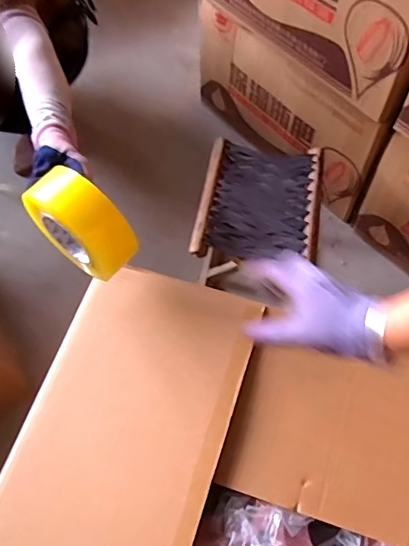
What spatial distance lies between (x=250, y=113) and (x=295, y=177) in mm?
351

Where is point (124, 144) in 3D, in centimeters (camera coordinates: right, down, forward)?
(-22.4, -35.9, 143.2)

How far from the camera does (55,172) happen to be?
590 mm

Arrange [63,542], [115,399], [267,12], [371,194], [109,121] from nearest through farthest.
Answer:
[63,542], [115,399], [267,12], [371,194], [109,121]

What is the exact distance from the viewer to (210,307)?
2.354 ft

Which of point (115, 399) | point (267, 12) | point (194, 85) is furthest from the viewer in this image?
point (194, 85)

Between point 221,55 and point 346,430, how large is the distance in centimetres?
99.6

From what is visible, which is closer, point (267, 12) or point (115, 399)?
point (115, 399)

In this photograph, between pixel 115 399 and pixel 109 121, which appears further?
pixel 109 121

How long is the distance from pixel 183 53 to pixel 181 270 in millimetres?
759

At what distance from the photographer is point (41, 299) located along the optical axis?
4.067 feet

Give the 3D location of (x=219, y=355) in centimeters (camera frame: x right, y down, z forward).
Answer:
(2.1, 11.5, 69.4)

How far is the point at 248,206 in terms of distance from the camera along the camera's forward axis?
1.029 metres

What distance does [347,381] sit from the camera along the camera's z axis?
65.6 cm

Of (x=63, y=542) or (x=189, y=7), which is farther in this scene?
(x=189, y=7)

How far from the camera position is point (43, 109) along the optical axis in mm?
726

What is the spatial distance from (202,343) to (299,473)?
0.210 meters

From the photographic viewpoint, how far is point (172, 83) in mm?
1609

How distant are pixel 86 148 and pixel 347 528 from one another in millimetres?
1140

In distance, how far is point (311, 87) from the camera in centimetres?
109.0

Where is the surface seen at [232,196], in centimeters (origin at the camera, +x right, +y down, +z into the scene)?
(5.6, -15.5, 103.6)

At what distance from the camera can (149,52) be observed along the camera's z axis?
164.6 cm

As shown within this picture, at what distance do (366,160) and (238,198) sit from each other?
0.292 meters
